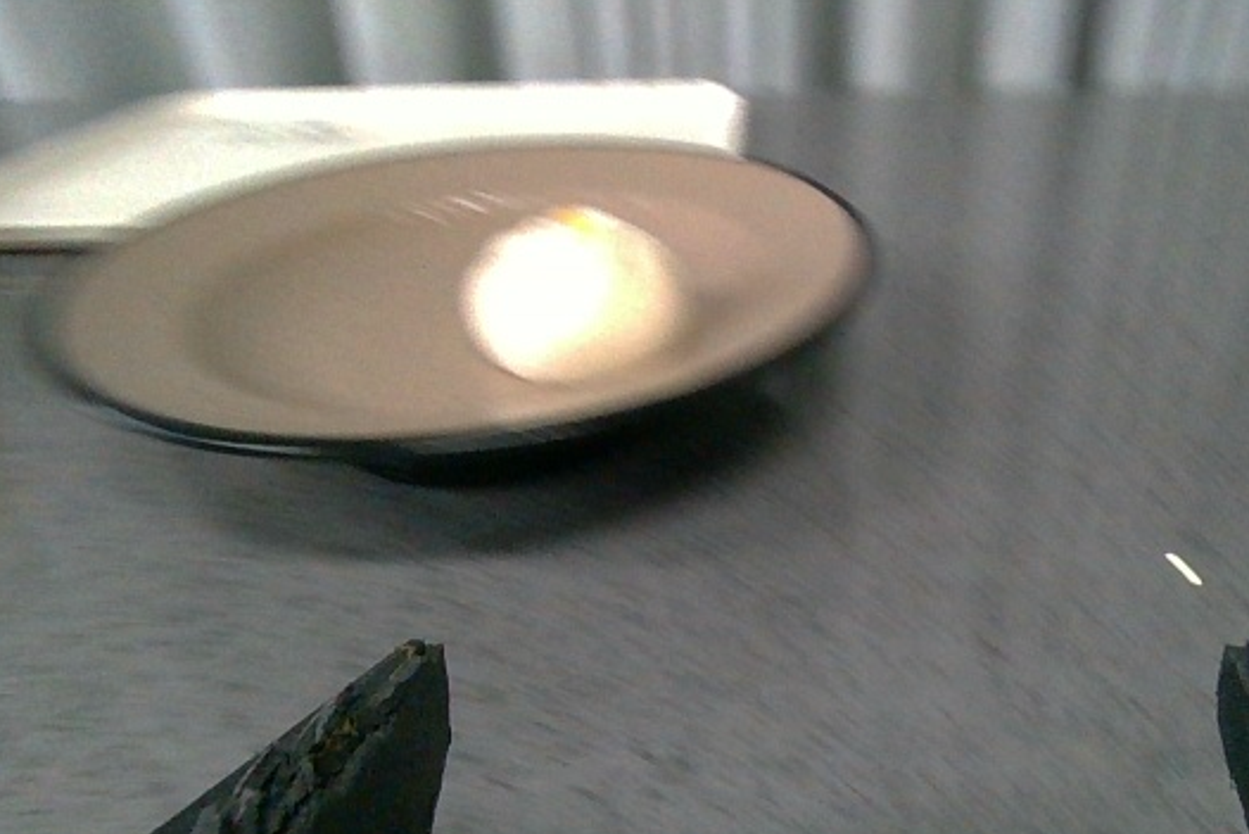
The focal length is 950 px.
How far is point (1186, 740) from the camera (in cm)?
18.0
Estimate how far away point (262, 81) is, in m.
0.688
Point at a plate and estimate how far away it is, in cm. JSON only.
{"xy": [286, 317], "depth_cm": 28.4}
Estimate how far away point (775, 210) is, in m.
0.311
